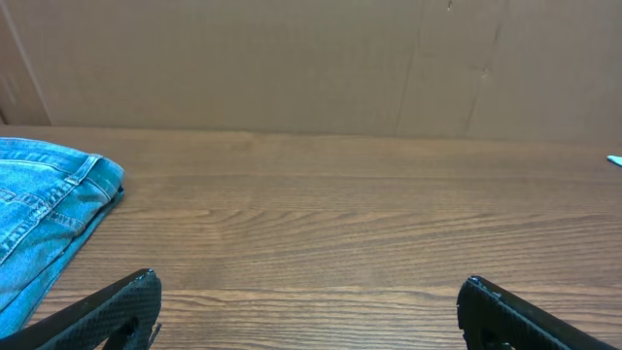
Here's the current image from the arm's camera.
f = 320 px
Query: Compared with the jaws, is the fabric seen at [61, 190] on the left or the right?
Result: left
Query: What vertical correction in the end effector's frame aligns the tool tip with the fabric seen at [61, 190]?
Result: down: 79 millimeters
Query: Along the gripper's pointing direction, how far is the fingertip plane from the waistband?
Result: around 250 millimeters
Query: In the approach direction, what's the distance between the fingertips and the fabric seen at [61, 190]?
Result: around 205 millimeters
